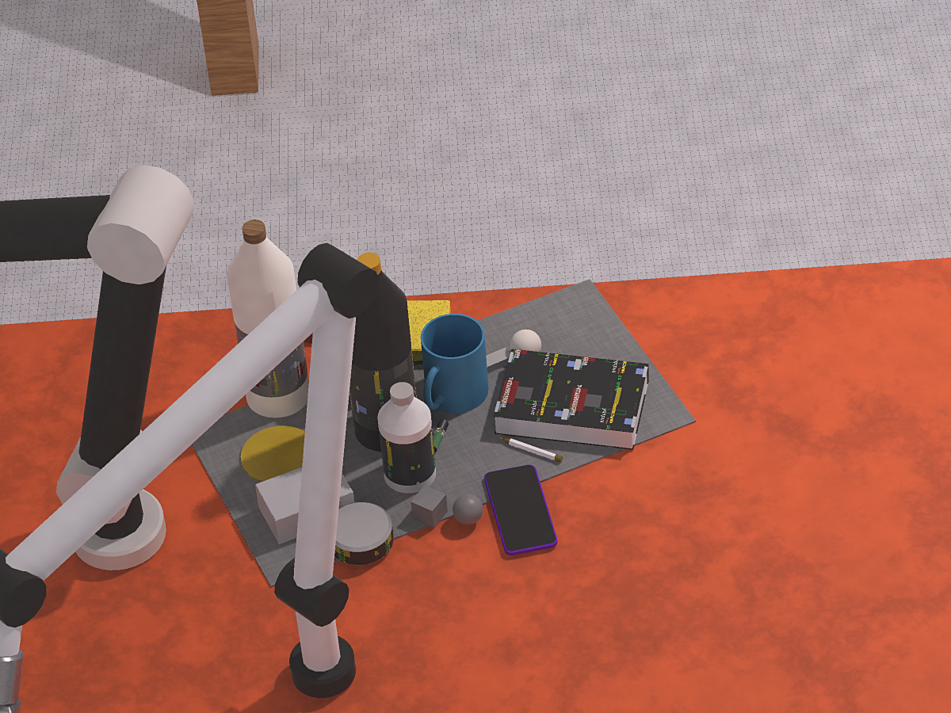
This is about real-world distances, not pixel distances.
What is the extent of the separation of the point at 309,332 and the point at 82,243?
1.056ft

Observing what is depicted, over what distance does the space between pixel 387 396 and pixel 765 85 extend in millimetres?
2026

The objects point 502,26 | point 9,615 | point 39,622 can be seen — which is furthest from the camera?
point 502,26

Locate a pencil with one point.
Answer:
(533, 449)

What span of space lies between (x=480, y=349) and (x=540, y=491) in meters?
0.212

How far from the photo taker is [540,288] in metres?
3.865

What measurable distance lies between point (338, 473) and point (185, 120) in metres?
2.366

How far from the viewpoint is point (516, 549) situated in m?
3.511

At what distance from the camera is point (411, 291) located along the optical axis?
16.513ft

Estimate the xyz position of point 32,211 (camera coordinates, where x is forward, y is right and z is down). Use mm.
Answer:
(3166, -513, -169)

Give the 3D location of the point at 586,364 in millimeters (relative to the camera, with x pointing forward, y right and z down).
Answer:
(3702, 150, 11)

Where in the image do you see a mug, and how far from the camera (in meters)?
(454, 364), 3.631 meters

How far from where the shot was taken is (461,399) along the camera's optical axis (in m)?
3.681

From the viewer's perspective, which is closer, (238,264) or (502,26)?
(238,264)

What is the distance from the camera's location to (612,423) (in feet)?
11.886

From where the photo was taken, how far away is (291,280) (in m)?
3.566

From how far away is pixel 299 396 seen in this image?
3701 mm

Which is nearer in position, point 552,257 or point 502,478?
point 502,478

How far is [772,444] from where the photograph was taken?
363.2 cm
